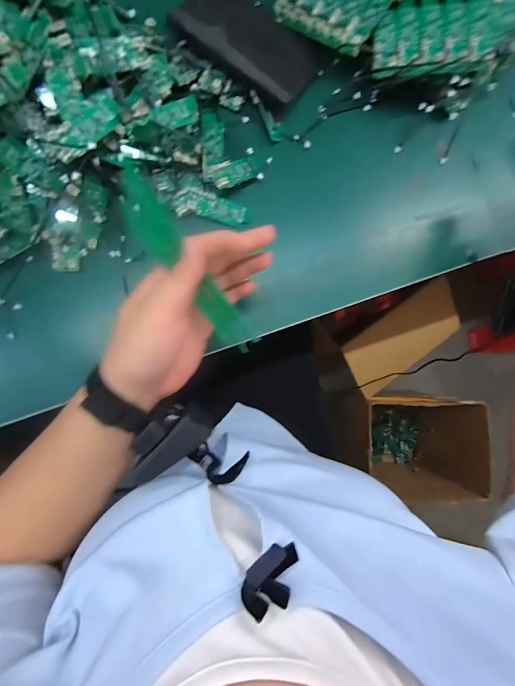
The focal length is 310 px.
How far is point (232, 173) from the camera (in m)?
0.322
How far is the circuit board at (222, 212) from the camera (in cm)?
33.5
